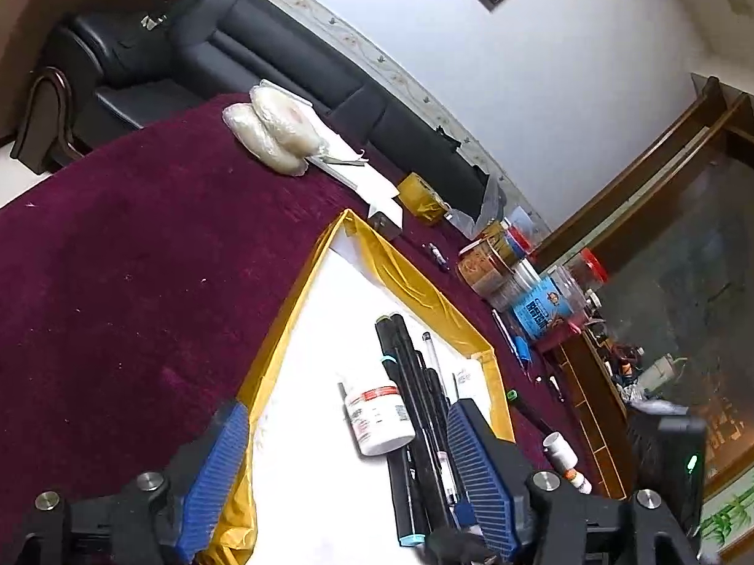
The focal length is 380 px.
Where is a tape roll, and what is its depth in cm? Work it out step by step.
Pixel: (422, 198)
Opposite edges: (401, 181), (440, 220)
Span in pixels = sqrt((440 - 401)^2 + (220 - 181)^2) = 55 px
True span: about 10.8 cm
Distance = focal length * true span / span in pixels = 380 * 10.8 / 55 = 74.6 cm
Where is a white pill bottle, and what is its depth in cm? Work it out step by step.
Pixel: (377, 419)
Opposite edges: (348, 420), (403, 401)
Span in pixels = sqrt((403 - 348)^2 + (420 - 401)^2) = 58 px
True span: about 3.4 cm
Distance = focal length * true span / span in pixels = 380 * 3.4 / 58 = 22.3 cm
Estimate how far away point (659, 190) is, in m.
1.296
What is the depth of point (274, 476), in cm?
16.6
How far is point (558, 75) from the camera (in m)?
1.425
